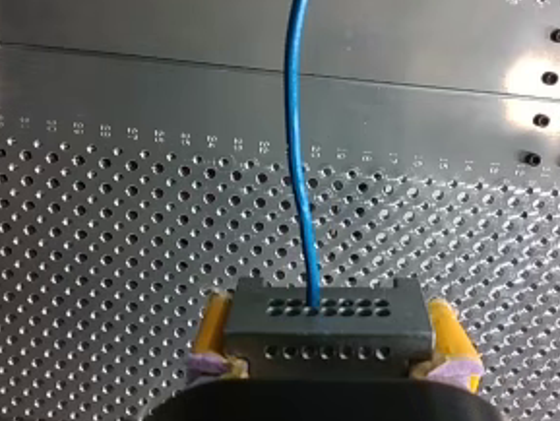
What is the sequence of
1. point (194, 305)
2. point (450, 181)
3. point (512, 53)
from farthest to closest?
point (194, 305) → point (450, 181) → point (512, 53)

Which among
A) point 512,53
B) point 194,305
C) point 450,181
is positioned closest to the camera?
point 512,53

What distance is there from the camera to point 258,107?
1.450ft

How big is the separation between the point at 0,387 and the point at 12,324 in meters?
0.06

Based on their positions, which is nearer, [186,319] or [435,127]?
[435,127]

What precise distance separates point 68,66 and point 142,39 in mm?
58

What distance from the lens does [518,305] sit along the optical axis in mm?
474

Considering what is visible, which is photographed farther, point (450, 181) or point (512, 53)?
point (450, 181)

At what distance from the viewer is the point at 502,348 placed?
486 mm

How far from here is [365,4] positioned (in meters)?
0.42

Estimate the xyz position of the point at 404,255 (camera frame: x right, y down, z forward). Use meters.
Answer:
(0.101, 0.036, 0.468)

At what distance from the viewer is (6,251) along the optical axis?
0.49m

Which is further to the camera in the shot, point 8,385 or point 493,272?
point 8,385

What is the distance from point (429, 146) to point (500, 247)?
0.10 meters

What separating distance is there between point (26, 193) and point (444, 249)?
0.33 meters

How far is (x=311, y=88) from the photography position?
435mm

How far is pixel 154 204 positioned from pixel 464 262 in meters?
0.25

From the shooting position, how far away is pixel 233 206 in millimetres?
465

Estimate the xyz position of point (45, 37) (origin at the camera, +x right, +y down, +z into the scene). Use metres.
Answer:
(-0.167, -0.123, 0.438)

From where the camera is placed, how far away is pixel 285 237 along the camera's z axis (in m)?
0.47

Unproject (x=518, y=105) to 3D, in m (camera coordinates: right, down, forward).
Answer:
(0.178, -0.078, 0.429)

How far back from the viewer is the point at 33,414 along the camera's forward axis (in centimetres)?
53.0

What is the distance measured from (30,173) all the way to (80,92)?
0.08m
